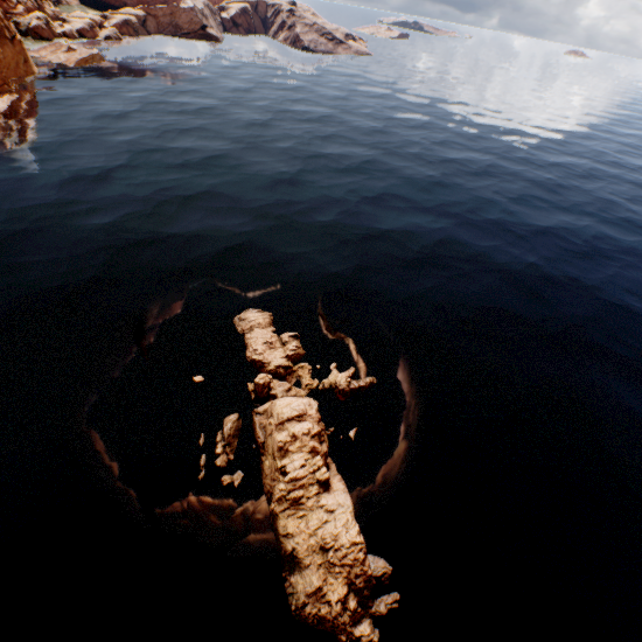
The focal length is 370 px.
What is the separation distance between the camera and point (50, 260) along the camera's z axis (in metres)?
26.1

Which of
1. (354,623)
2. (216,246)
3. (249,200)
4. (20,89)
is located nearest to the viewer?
(354,623)

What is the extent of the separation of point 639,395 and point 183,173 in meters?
43.8

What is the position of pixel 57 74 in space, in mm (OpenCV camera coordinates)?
(-44613, -41841, 59770)

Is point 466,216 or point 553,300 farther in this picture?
point 466,216

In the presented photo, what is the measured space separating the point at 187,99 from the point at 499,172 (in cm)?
5040

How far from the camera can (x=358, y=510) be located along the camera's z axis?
57.0 ft

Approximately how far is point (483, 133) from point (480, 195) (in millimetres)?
31525

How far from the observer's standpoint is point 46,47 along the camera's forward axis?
67.4 meters

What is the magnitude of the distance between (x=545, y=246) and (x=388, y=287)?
2074 cm

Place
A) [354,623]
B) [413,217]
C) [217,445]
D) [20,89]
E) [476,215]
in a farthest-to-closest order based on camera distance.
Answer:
[20,89] > [476,215] > [413,217] > [217,445] > [354,623]

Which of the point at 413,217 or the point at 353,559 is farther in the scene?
the point at 413,217

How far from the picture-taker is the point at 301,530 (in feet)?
50.3

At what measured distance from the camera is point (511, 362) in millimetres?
25982

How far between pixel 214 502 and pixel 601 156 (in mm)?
85366

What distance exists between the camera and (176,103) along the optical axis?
57023 mm

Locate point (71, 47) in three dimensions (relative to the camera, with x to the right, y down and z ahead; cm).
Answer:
(-4752, -5218, 6713)

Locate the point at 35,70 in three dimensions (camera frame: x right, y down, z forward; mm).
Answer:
(-47144, -41360, 58094)

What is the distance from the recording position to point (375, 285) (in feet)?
98.3

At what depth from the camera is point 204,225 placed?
32.5m

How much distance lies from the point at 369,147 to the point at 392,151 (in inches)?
139

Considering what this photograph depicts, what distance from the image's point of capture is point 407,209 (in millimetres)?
41074

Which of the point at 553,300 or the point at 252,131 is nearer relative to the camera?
the point at 553,300
